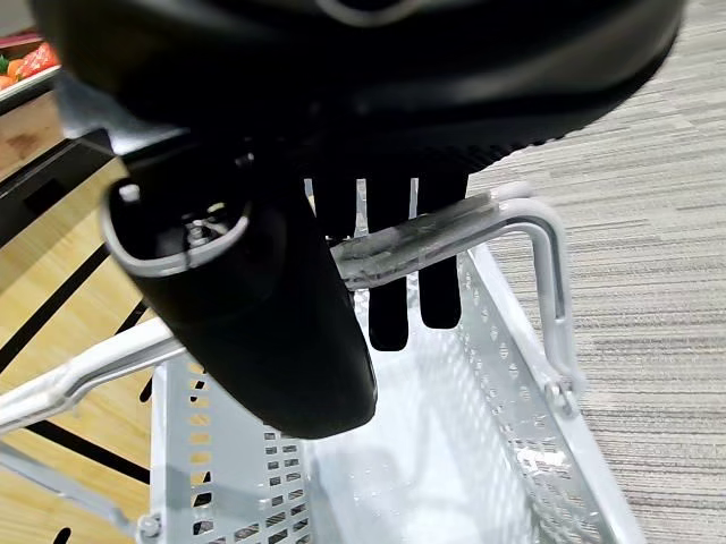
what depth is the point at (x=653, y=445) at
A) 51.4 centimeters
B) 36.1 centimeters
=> A
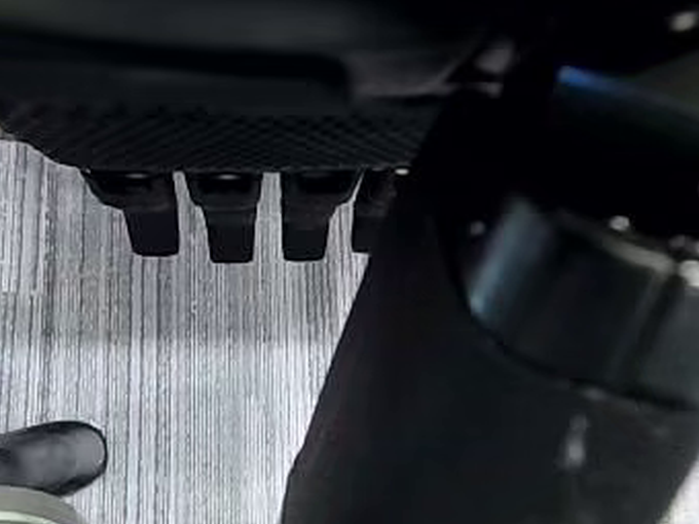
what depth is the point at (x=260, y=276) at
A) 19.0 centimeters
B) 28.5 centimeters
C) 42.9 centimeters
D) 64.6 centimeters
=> D
